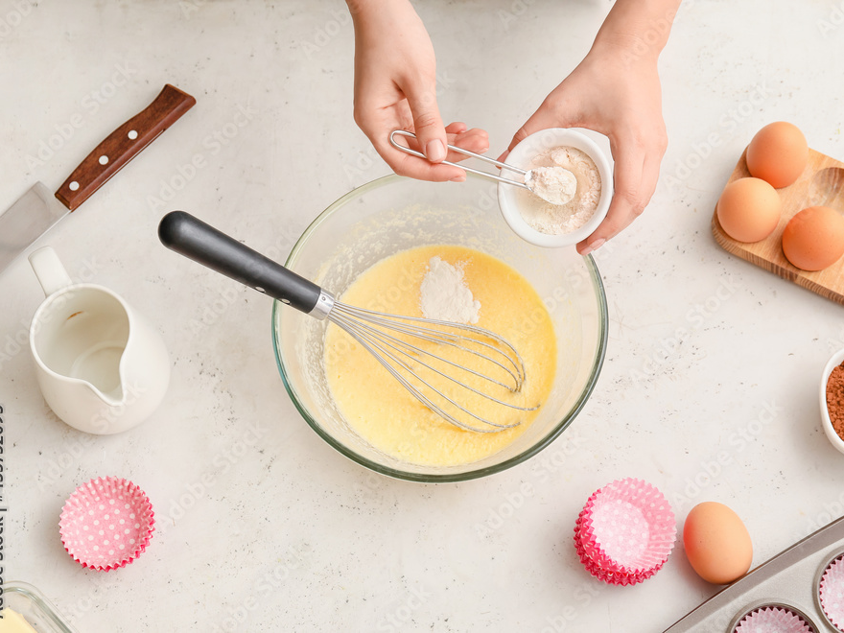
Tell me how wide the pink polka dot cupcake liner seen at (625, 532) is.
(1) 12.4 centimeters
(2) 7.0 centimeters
2
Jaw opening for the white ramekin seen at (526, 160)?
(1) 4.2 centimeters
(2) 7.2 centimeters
2
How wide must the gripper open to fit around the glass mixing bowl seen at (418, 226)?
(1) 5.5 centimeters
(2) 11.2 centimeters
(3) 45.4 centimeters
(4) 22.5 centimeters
4
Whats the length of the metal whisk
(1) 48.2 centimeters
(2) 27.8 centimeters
2
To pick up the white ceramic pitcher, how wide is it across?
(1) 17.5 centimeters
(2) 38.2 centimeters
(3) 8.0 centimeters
3
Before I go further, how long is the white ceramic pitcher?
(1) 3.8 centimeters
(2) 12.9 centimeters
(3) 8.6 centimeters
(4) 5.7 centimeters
2
